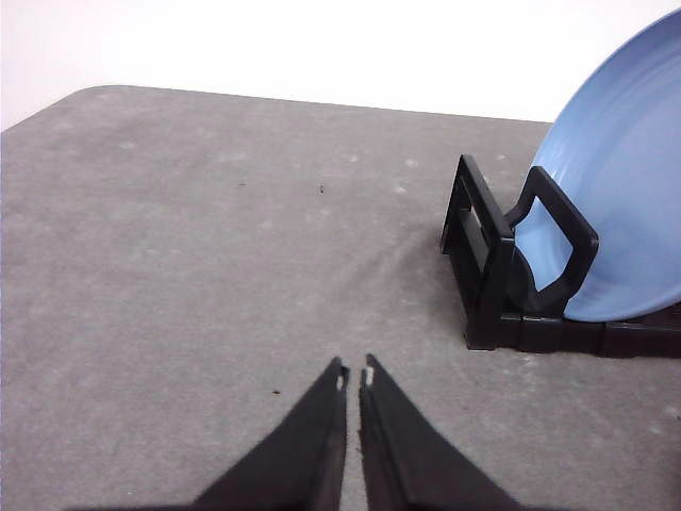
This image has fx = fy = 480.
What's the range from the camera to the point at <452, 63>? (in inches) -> 26.6 inches
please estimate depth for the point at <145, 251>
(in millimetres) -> 358 millimetres
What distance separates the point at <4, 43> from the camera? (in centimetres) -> 69.0 centimetres
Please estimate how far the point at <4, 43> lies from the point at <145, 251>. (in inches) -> 22.4 inches
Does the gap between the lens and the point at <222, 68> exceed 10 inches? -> Yes
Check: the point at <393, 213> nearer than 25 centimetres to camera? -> No
